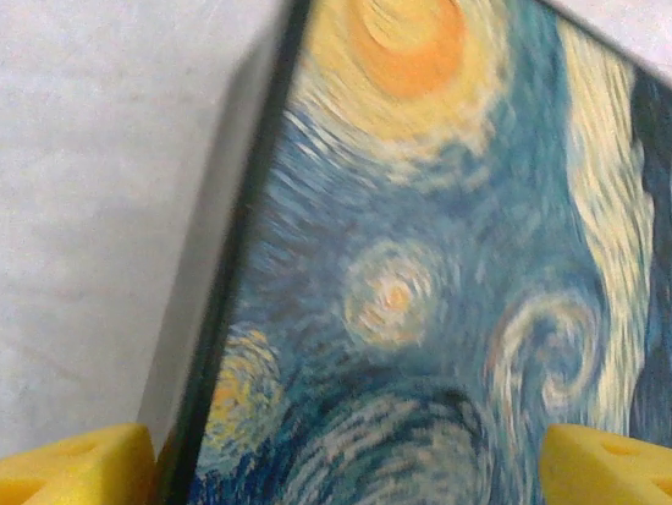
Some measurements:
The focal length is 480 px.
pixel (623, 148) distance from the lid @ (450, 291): 2.4 inches
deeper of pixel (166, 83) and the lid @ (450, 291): pixel (166, 83)
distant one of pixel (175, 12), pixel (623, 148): pixel (175, 12)
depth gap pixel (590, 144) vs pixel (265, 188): 1.2 inches
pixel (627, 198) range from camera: 4.6 inches
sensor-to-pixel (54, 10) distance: 5.5 inches
